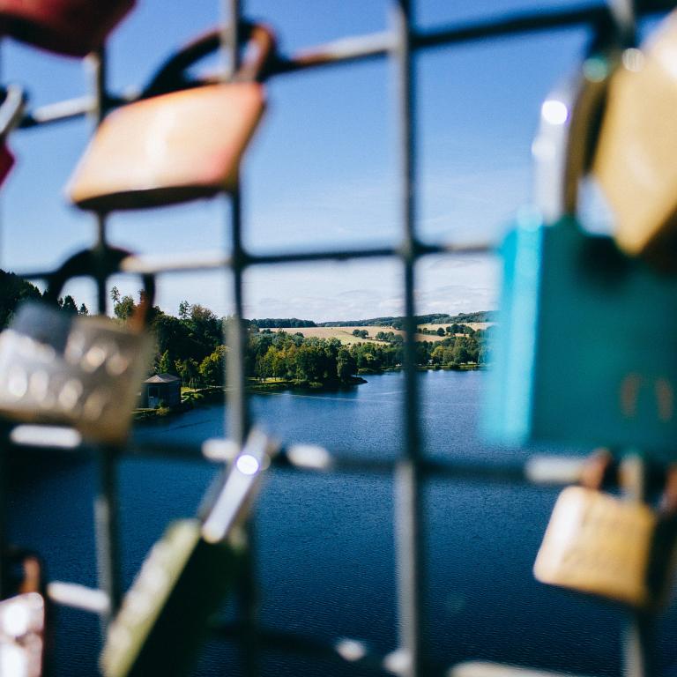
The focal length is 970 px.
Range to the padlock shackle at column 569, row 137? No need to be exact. It's about 0.19 m away.
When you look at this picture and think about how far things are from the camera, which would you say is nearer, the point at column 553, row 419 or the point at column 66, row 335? Closer: the point at column 553, row 419
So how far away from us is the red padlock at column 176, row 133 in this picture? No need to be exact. The depth is 0.21 m.
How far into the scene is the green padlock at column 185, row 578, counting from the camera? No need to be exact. Somewhere near 0.20 m.
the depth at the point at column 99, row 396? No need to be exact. The camera is 0.21 m from the point at column 99, row 396.
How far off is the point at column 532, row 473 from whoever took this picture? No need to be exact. 0.21 m, roughly.
